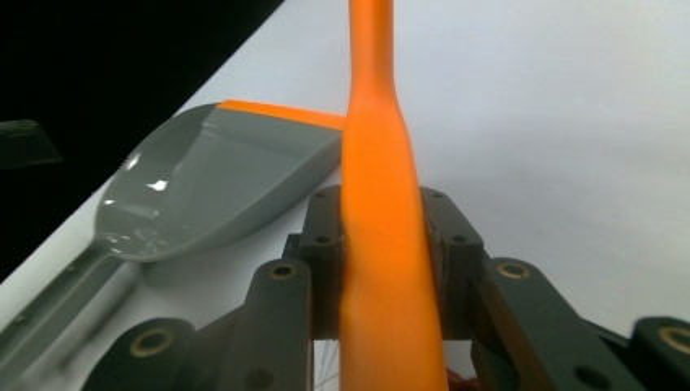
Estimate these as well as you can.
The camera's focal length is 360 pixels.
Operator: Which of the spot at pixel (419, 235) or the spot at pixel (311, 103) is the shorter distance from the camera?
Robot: The spot at pixel (419, 235)
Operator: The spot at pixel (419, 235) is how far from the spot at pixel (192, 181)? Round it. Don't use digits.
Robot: Twenty-three centimetres
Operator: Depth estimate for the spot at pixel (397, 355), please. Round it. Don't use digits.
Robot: Seven centimetres
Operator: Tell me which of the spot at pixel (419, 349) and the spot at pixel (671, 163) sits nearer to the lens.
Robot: The spot at pixel (419, 349)
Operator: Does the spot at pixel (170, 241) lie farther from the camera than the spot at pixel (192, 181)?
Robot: No
